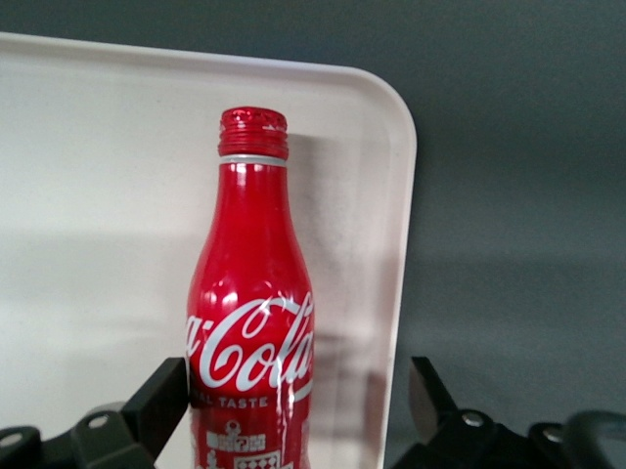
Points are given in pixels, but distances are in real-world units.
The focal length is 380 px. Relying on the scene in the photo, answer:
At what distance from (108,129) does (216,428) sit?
0.482 ft

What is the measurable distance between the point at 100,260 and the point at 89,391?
66 millimetres

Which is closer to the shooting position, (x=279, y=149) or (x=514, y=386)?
(x=279, y=149)

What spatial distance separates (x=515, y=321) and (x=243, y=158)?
0.16 m

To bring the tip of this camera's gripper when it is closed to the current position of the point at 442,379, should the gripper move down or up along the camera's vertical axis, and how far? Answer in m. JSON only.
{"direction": "down", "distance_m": 0.021}

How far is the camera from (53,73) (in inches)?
7.13

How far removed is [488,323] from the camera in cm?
19.4

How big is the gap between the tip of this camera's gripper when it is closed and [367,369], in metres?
0.05

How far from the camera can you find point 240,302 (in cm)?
12.9

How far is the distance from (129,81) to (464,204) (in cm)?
17.7

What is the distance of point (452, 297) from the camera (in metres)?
0.19

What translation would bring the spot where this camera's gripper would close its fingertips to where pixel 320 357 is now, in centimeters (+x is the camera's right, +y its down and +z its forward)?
(1.1, 0.8, 3.5)

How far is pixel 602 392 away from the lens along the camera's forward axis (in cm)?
19.7

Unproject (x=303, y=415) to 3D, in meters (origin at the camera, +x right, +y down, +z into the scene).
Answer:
(-0.005, 0.069, 0.143)

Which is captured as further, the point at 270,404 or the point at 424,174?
the point at 424,174

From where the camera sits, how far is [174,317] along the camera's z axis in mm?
187

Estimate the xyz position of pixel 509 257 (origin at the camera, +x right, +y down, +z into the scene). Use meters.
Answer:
(0.099, 0.012, 0.193)

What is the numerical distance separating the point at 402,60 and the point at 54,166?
18.0 cm

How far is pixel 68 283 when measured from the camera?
0.18m

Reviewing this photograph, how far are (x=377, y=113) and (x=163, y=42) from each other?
11.0 cm

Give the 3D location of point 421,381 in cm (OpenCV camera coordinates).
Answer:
(3.2, 4.6, 11.6)

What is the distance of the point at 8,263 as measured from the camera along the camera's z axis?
18.3 centimetres

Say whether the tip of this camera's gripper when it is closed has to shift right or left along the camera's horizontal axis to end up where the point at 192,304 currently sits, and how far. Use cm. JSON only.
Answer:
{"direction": "left", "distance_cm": 3.6}

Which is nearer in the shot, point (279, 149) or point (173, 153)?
point (279, 149)

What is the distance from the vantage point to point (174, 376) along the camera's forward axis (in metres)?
0.13
